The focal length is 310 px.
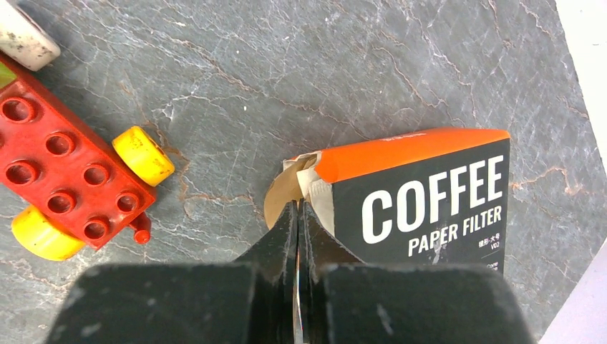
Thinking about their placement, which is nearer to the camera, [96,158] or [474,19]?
[96,158]

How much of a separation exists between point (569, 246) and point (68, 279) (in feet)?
1.598

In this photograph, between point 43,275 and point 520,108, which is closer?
point 43,275

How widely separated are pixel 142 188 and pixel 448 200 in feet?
0.507

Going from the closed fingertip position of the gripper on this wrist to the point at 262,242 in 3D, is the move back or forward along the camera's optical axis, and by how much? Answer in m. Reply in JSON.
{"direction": "back", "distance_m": 0.055}

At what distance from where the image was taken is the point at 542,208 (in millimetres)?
322

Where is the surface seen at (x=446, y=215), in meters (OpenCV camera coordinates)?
(0.081, 0.024, 0.172)

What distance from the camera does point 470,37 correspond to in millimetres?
228

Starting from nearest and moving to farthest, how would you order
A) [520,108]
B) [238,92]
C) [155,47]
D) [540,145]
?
[155,47]
[238,92]
[520,108]
[540,145]

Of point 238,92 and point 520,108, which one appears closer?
point 238,92

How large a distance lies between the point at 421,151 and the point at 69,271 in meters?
0.187

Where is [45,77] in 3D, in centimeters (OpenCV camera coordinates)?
(-11.0, -4.1, 13.1)

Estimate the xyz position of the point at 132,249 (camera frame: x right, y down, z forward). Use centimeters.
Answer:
(-8.9, 4.0, 16.1)

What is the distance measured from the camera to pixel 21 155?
111 mm

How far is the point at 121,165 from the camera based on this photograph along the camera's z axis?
0.128 meters

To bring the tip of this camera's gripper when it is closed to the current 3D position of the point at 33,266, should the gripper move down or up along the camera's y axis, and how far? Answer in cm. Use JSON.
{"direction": "down", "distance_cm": 2.7}

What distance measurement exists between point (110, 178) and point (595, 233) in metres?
0.527

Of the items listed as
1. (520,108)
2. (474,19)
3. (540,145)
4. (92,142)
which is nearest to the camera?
(92,142)

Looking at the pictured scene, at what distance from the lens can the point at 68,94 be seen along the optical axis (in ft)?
0.446

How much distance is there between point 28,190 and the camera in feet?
0.376

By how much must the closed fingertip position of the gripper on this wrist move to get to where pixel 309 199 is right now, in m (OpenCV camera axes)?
(0.005, -0.004, -0.005)

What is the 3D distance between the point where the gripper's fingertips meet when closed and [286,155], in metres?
0.047

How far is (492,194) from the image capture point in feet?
0.614

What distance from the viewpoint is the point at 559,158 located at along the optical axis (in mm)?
315

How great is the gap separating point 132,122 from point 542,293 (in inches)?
17.99

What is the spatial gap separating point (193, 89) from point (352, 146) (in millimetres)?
87

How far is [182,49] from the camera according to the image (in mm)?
151
